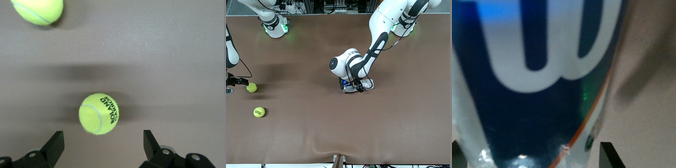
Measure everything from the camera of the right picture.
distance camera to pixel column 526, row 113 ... 5.3 in.
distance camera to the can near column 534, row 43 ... 4.6 in.
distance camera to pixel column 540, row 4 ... 4.2 in.
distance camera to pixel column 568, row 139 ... 5.7 in.
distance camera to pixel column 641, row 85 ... 5.7 in.
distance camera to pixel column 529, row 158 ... 5.2 in.
